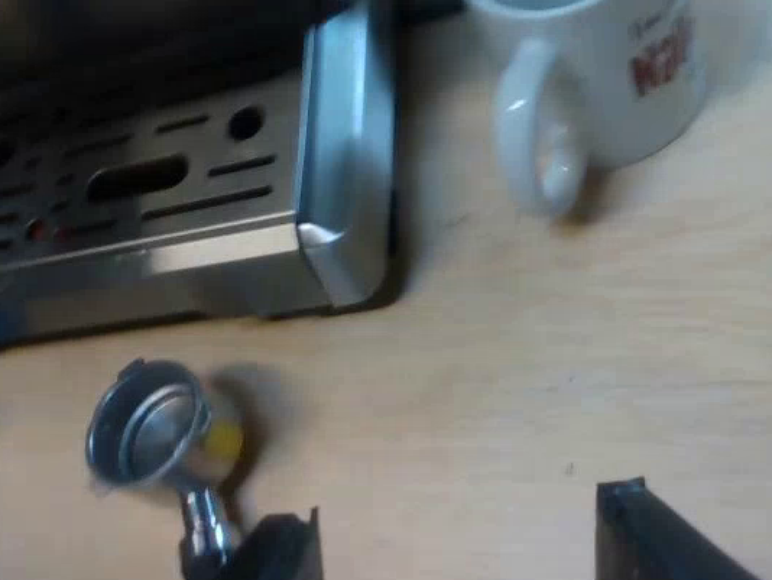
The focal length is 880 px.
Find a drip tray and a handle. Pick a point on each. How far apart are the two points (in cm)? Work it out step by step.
Drip tray: at (208, 174), depth ≈ 39.2 cm
Handle: at (545, 188), depth ≈ 35.6 cm
Gap across the image ≈ 14.5 cm
Depth gap = 39.2 − 35.6 = 3.6 cm
Distance = √(gap across the image² + depth gap²) = √(14.5² + 3.6²) = 14.9 cm
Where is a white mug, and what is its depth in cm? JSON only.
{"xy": [603, 78], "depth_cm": 33.5}
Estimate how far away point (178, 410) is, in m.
0.39
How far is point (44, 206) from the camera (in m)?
0.42
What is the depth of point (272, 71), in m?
0.40
